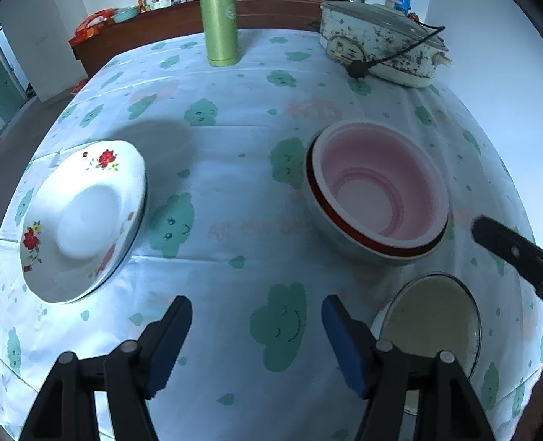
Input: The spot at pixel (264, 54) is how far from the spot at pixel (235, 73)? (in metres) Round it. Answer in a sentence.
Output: From the spot at pixel (235, 73) to the spot at pixel (264, 54) it is 0.11 m.
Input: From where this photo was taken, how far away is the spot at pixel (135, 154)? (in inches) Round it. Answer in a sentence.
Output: In camera coordinates, the spot at pixel (135, 154) has a depth of 8 in.
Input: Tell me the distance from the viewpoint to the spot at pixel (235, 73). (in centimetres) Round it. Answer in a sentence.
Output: From the lens, the spot at pixel (235, 73) is about 34 cm away.
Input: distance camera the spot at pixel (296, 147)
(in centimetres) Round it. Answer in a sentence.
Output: Relative to the camera, the spot at pixel (296, 147) sits at a depth of 25 cm.
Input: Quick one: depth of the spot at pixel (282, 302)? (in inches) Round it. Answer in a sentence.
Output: The camera sees the spot at pixel (282, 302) at a depth of 7 in.
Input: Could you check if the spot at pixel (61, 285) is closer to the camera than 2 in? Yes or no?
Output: No.
